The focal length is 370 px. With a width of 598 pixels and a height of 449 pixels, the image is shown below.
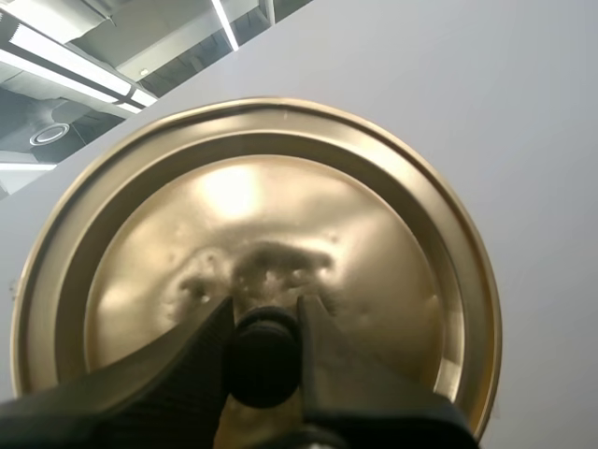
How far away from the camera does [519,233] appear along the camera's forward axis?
339 millimetres

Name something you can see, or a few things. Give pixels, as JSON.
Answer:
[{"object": "lid", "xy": [281, 207]}]

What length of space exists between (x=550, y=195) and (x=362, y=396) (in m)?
0.361

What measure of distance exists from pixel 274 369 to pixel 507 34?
41.7 cm

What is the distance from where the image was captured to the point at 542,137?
0.351 meters

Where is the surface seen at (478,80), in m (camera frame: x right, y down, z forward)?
(0.176, -0.145, 0.367)

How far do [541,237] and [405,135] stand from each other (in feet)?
0.525

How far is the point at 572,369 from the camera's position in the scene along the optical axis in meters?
0.347

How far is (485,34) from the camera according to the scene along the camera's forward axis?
0.375 m

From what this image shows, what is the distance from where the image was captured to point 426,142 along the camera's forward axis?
36.2 cm

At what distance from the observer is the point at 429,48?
37.9 centimetres

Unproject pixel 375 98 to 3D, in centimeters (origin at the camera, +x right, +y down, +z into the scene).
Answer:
(7.2, -12.9, 37.5)

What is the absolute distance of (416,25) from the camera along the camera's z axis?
0.387 meters

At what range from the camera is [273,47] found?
0.394 m
